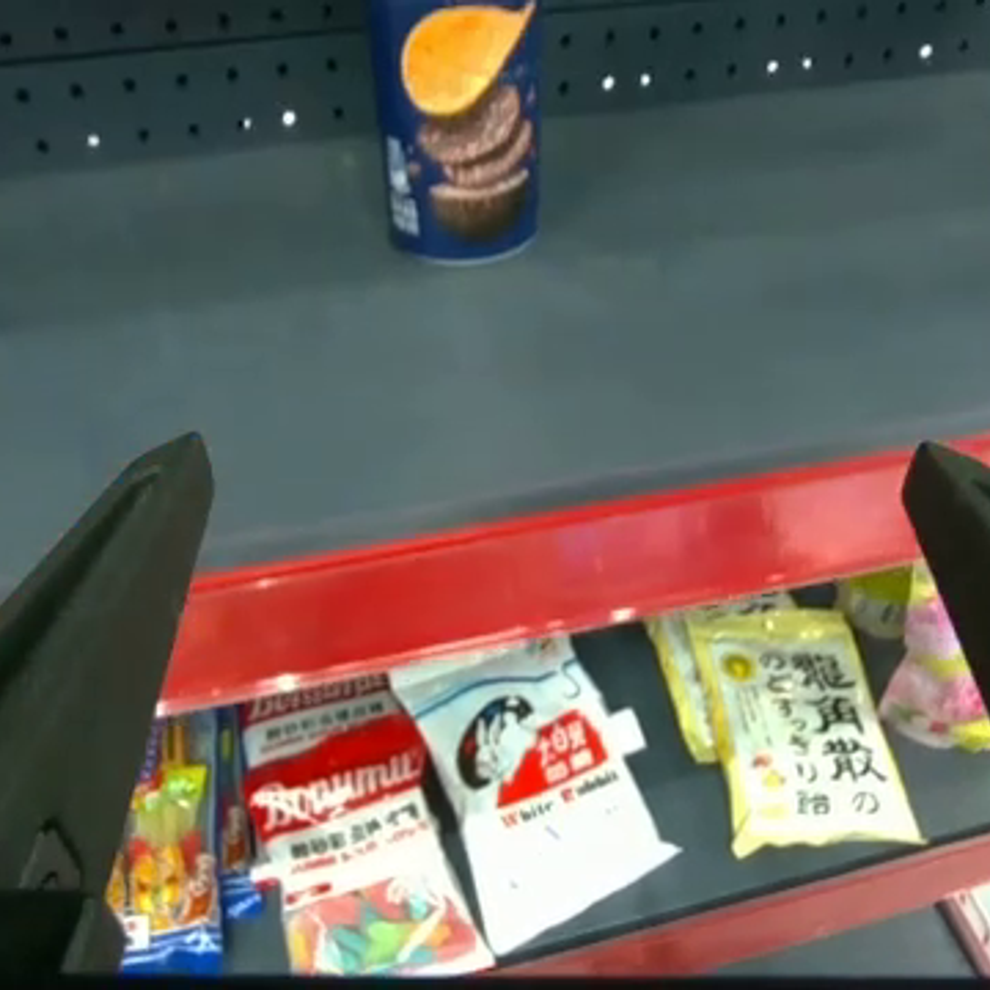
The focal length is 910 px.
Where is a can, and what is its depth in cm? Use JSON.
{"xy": [452, 50], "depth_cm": 32.1}
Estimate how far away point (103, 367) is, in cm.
33.6
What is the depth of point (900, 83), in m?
0.532
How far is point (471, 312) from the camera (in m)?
0.355
